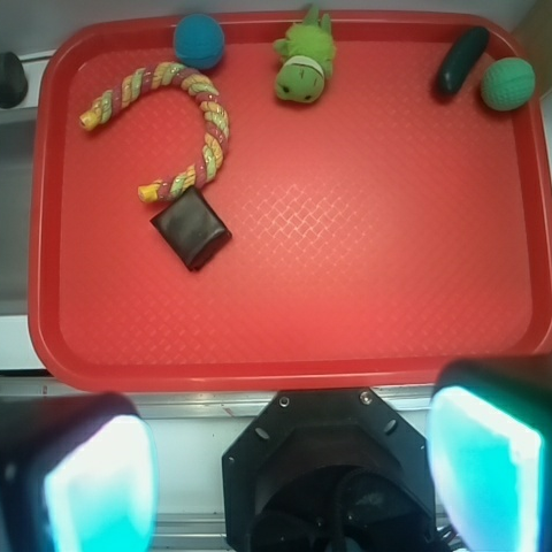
What's the minimum gripper opening that fits around the black block at x=190, y=228?
(1) 4.2 cm
(2) 2.6 cm
(3) 1.7 cm
=> (1) 4.2 cm
What's the range from the camera to the blue knitted ball at x=200, y=41?
(1) 19.3 cm
(2) 41.2 cm
(3) 28.2 cm
(4) 60.1 cm
=> (3) 28.2 cm
Any idea how wide the green ball at x=508, y=84 is?
(1) 9.0 cm
(2) 4.2 cm
=> (2) 4.2 cm
Report the depth value at the green ball at x=508, y=84.
(1) 47.5 cm
(2) 28.3 cm
=> (2) 28.3 cm
depth of the yellow-green plush animal at x=303, y=70
(1) 28.4 cm
(2) 42.3 cm
=> (1) 28.4 cm
